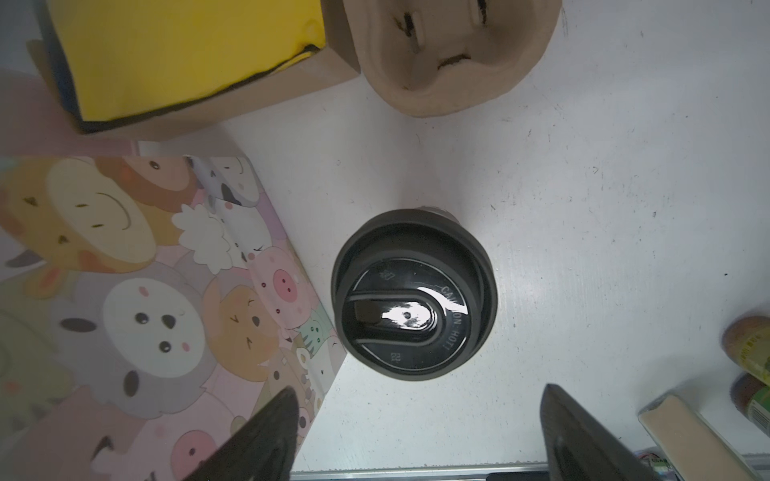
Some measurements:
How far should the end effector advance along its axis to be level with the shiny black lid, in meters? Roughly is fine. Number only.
0.04
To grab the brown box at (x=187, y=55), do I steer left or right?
left
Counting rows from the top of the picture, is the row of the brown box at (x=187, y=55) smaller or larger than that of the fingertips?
smaller
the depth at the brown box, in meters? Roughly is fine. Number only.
0.18
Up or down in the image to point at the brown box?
up
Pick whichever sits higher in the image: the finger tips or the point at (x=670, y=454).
the finger tips
